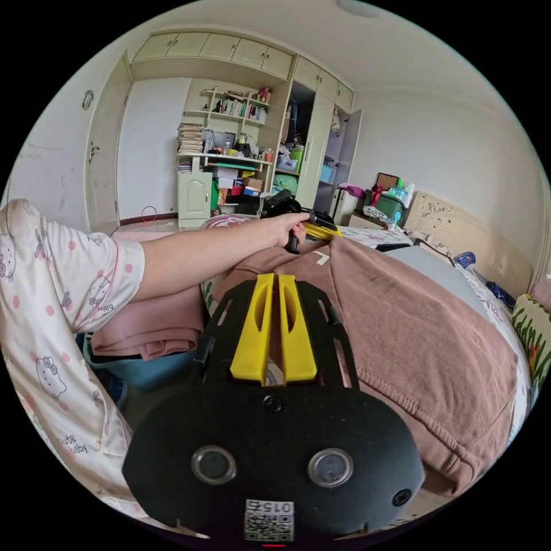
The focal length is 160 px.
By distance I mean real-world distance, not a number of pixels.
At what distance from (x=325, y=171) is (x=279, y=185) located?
1.249 metres

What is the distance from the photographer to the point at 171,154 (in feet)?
6.689

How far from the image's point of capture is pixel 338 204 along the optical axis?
293.2 cm

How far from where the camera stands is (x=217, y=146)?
7.361 feet

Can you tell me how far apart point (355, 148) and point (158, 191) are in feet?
13.719

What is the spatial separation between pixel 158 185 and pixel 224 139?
1.488m

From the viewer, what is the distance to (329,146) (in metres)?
2.894

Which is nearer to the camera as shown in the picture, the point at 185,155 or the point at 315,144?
the point at 185,155

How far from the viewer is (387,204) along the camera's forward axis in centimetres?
222.2

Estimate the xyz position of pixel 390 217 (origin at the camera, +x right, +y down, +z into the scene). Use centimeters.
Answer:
(190.6, -105.4, 219.0)

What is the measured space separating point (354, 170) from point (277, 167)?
174.9 centimetres

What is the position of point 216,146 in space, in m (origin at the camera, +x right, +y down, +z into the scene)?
(-1.080, -2.445, 2.246)

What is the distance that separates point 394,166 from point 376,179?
47.4cm

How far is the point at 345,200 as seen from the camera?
2748 mm

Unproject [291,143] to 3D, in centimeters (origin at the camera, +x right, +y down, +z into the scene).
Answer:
(32.2, -279.9, 259.7)

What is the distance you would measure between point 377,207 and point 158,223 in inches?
154.96

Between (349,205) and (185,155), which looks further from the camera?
(349,205)

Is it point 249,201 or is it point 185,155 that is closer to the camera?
point 185,155

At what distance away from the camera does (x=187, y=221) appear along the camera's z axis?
7.646ft

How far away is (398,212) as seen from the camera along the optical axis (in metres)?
2.193

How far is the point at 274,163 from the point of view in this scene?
2515mm
